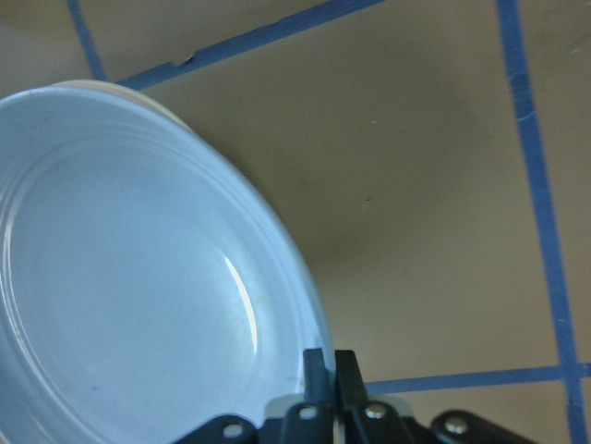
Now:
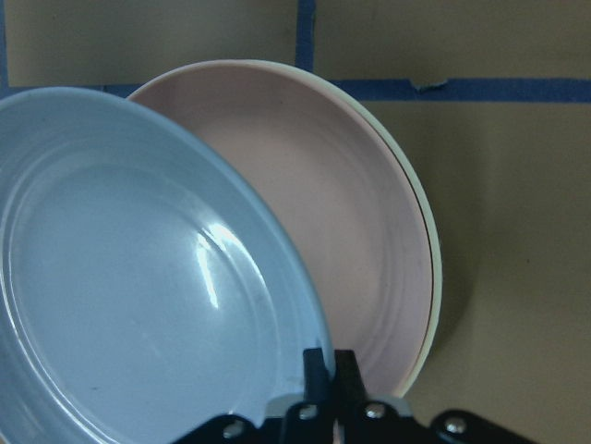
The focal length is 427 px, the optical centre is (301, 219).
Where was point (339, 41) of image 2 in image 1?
[115, 50]
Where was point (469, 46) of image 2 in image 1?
[197, 26]
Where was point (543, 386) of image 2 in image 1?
[334, 238]
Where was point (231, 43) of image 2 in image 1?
[44, 77]
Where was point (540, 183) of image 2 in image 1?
[275, 102]
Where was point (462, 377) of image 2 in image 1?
hidden
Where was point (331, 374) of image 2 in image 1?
on the gripper
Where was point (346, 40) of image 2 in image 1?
[119, 48]
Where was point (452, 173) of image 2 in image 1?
[223, 116]
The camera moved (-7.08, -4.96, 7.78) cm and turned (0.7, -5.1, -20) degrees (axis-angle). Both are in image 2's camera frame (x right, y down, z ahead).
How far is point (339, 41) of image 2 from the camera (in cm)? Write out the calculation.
In image 1: (115, 50)
Lens distortion: small
Corrected for the turn = (115, 50) rotated by (-0.7, 5.1, 20) degrees = (224, 15)
Disparity in x = 224 − 339 = -115 px
Pixels from centre = 224 − 301 = -77 px
Depth = (focal length × move right − pixels from centre × move ahead) ÷ disparity = (427 × (-7.08) − (-77) × 7.78) ÷ (-115) = (-3023.16 − (-599.06)) ÷ (-115) = -2424.1 ÷ (-115) = 21.1 cm
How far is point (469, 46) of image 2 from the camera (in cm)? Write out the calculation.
In image 1: (197, 26)
Lens distortion: small
Corrected for the turn = (197, 26) rotated by (-0.7, 5.1, 20) degrees = (306, 17)
Disparity in x = 306 − 469 = -163 px
Pixels from centre = 306 − 301 = 5 px
Depth = (focal length × move right − pixels from centre × move ahead) ÷ disparity = (427 × (-7.08) − 5 × 7.78) ÷ (-163) = (-3023.16 − 38.9) ÷ (-163) = -3062.06 ÷ (-163) = 18.8 cm
